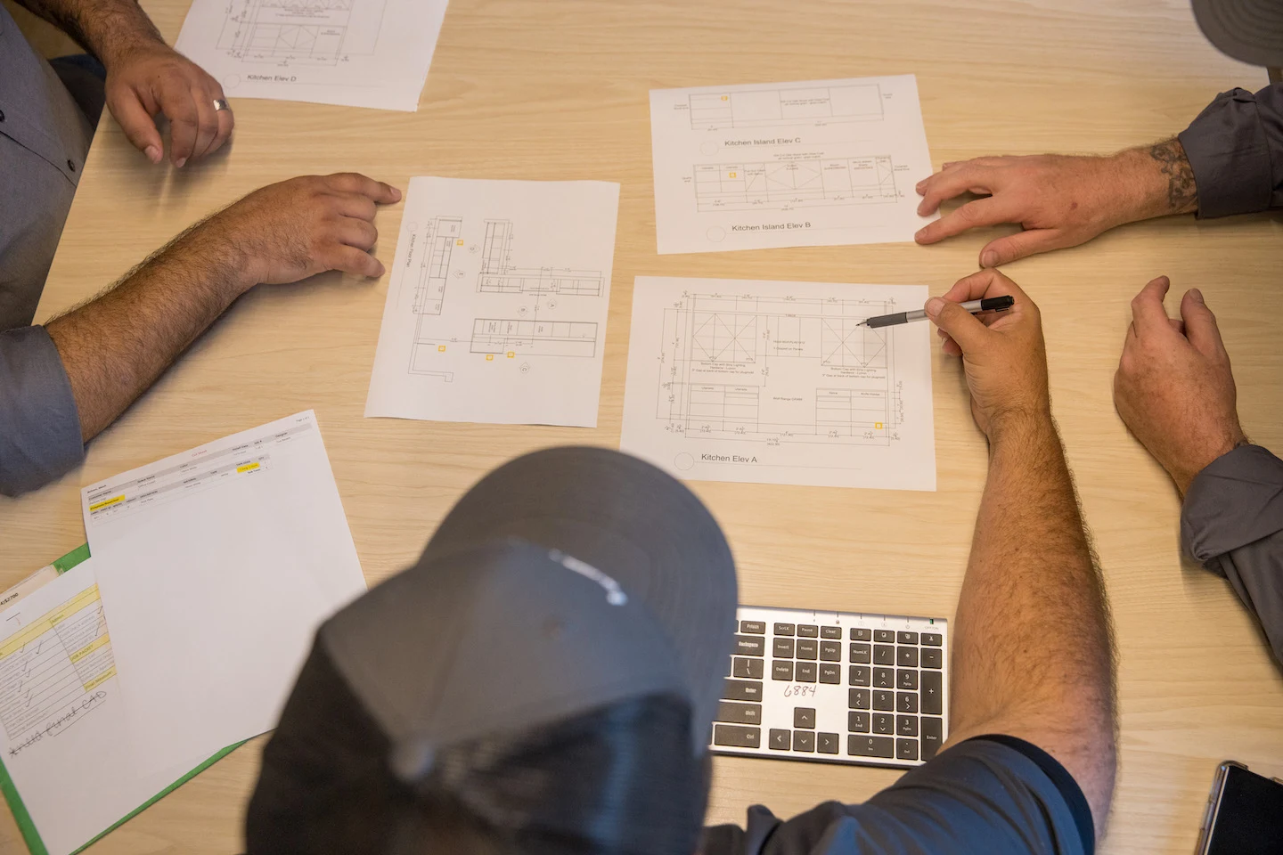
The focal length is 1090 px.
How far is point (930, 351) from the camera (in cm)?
96.3
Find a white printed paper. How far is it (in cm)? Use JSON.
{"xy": [219, 582], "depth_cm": 89.6}
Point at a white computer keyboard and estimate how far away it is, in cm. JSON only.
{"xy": [836, 688], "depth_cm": 84.0}
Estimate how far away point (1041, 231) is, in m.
0.984
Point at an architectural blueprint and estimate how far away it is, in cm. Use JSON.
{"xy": [779, 382], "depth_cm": 95.5}
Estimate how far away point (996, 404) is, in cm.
90.2
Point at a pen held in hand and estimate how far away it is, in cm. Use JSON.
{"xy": [921, 314], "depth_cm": 95.4}
